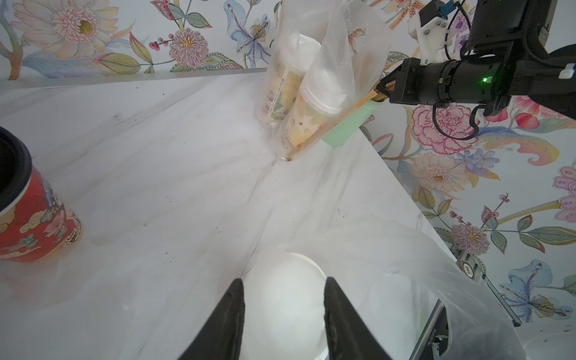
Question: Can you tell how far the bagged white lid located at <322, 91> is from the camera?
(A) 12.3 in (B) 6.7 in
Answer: (A) 12.3 in

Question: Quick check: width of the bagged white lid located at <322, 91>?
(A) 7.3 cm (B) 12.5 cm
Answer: (A) 7.3 cm

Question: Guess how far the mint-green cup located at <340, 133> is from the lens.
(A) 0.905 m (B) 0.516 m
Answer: (B) 0.516 m

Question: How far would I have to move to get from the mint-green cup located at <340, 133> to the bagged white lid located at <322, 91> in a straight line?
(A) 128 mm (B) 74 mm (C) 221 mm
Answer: (C) 221 mm

